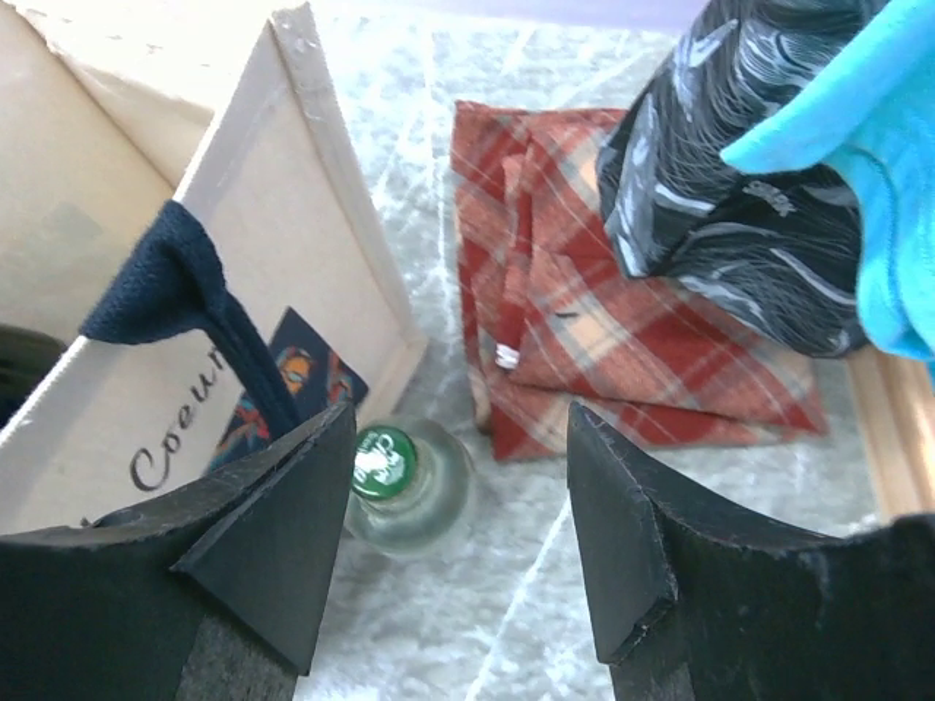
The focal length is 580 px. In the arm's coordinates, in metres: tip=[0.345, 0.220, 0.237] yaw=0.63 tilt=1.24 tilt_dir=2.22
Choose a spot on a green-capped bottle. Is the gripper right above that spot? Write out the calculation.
Green-capped bottle: pixel (411, 503)
Going straight down, the gripper lands at: (490, 506)
Gap right in the image ≈ -0.024 m
Gap up in the image ≈ -0.014 m
Image right, in the arm's axes = (cos(yaw), sin(yaw)) = (cos(0.63), sin(0.63)) = (0.808, 0.589)
Image up, in the arm's axes = (-sin(yaw), cos(yaw)) = (-0.589, 0.808)
Move = gap right × image right + gap up × image up = -0.024 × (0.808, 0.589) + (-0.014) × (-0.589, 0.808) = (-0.011, -0.025) m
Target = tip + move = (0.345, 0.220) + (-0.011, -0.025) = (0.334, 0.195) m
Length of the move = √((-0.011)² + (-0.025)²) = 0.027 m
Lined up (within 0.02 m)? 0.027 ≥ 0.02, so no
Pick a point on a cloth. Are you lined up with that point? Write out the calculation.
Cloth: pixel (677, 373)
Going straight down, the gripper lands at: (490, 506)
Gap right in the image ≈ 0.115 m
Gap up in the image ≈ 0.076 m
Image right, in the arm's axes = (cos(yaw), sin(yaw)) = (cos(0.63), sin(0.63)) = (0.808, 0.589)
Image up, in the arm's axes = (-sin(yaw), cos(yaw)) = (-0.589, 0.808)
Move = gap right × image right + gap up × image up = 0.115 × (0.808, 0.589) + 0.076 × (-0.589, 0.808) = (0.048, 0.129) m
Target = tip + move = (0.345, 0.220) + (0.048, 0.129) = (0.393, 0.349) m
Length of the move = √(0.048² + 0.129²) = 0.138 m
Lined up (within 0.02 m)? 0.138 ≥ 0.02, so no
